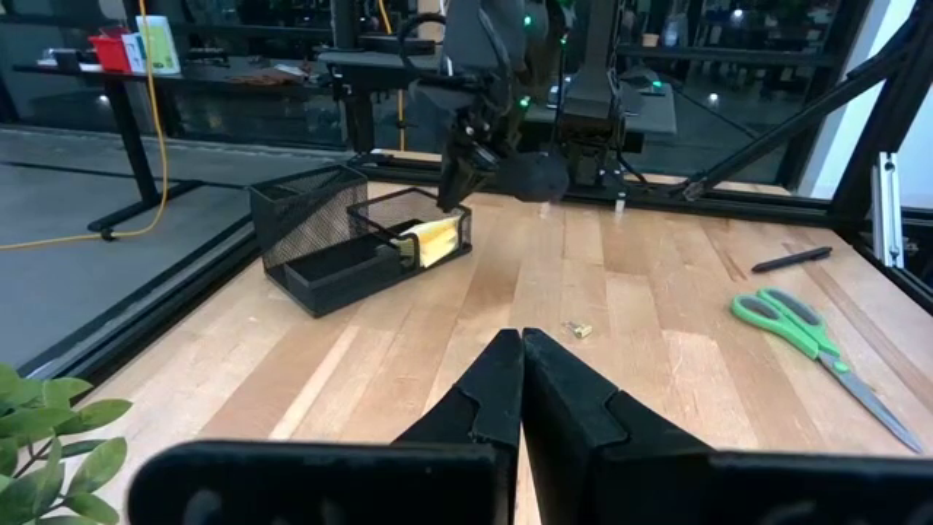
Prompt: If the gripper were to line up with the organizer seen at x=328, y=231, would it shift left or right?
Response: left

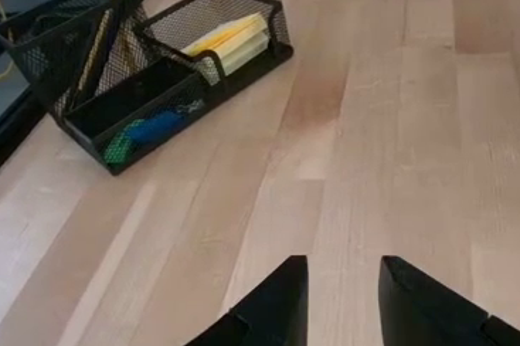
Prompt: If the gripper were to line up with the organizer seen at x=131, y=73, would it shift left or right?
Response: left

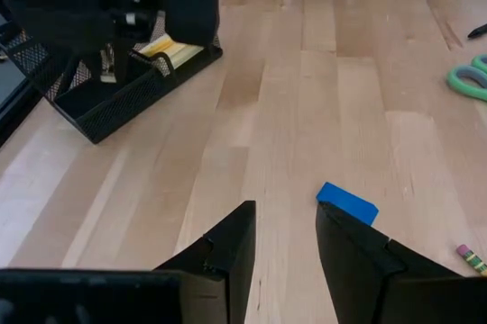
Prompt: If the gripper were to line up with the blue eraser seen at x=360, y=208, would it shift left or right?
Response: right

